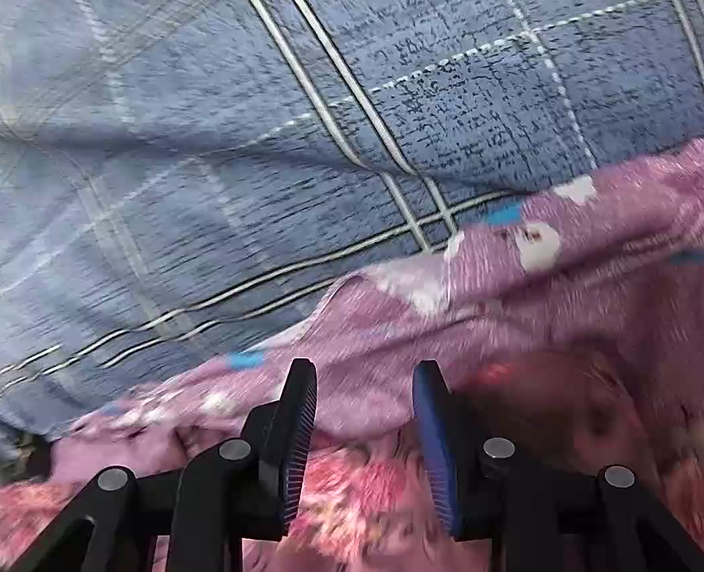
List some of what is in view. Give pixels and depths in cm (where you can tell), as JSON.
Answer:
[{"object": "pink garment", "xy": [349, 542]}, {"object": "purple cloth", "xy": [683, 287], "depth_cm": 10.0}]

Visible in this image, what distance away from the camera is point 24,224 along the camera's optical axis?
186 mm

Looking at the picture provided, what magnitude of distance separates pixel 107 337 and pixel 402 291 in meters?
0.181

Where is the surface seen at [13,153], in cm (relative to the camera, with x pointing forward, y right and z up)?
(16.2, -19.0, 7.0)

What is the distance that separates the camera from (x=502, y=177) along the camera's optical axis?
5.48 inches

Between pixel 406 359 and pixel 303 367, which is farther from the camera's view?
pixel 406 359

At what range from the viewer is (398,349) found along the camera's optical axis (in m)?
0.153

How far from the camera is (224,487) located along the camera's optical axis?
0.067 m

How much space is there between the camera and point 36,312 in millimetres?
220

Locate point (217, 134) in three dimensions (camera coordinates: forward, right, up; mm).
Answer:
(144, -52, 58)

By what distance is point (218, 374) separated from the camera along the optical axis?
0.196 meters

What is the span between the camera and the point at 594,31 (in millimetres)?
102

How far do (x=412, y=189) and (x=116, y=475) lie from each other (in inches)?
5.17

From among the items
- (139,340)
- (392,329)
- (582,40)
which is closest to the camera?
(582,40)

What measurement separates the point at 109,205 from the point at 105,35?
0.266 ft

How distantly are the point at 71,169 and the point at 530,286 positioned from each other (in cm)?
21.3

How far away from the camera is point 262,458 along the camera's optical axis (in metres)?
0.077

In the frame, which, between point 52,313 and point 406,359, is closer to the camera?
point 406,359
